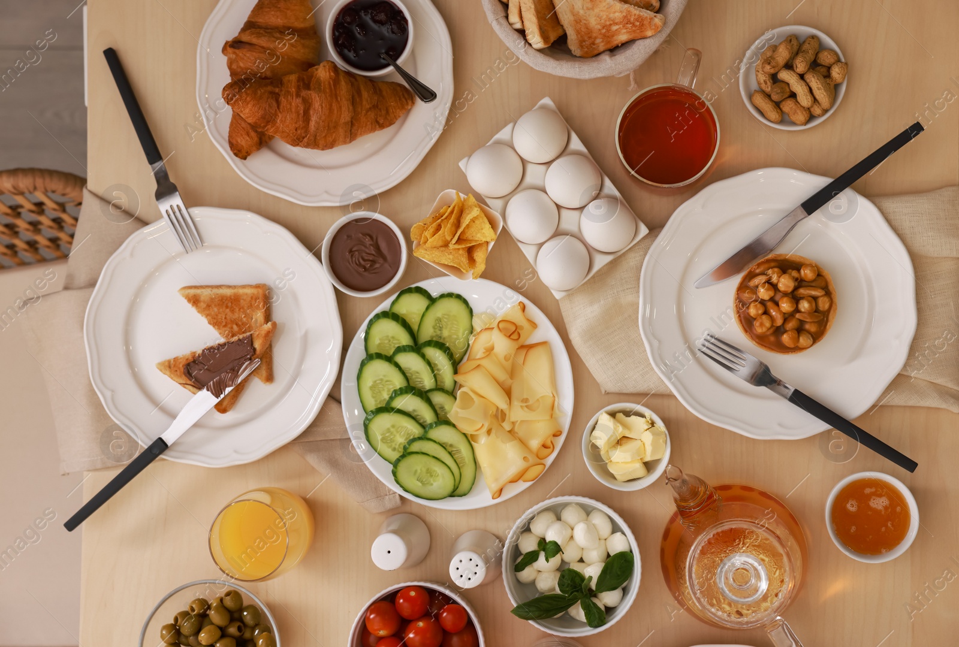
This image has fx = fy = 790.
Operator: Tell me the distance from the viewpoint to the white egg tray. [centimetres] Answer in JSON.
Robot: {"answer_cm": 74.3}
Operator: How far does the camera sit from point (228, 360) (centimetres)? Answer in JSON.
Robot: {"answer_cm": 78.1}
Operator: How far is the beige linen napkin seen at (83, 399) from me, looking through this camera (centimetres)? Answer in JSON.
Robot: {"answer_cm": 81.0}
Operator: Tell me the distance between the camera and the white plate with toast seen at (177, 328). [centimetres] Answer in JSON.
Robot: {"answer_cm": 80.2}
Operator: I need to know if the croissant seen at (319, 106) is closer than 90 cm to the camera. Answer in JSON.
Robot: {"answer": true}
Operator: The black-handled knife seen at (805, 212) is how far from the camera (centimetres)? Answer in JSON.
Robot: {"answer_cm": 71.7}
